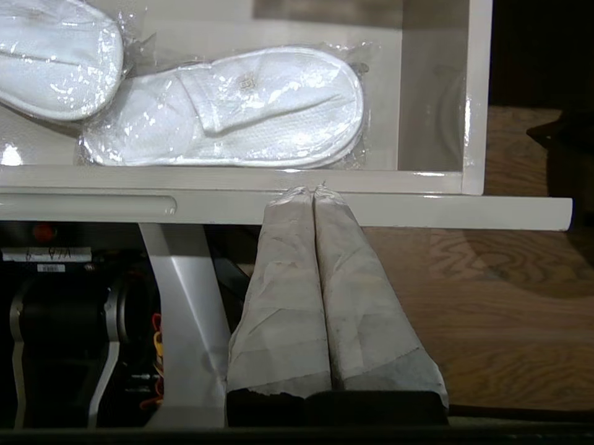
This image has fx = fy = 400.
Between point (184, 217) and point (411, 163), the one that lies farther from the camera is point (411, 163).
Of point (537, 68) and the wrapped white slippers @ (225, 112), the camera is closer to the wrapped white slippers @ (225, 112).
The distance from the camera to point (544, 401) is eight hundred fifty-one millimetres.
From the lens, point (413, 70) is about three hundred sixty-seven millimetres away.
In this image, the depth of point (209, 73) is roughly three hundred sixty-three millimetres.
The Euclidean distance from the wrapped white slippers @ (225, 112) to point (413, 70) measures one hundred seventy-six millimetres.
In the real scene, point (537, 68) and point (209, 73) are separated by seven hundred thirty-eight millimetres, point to point.
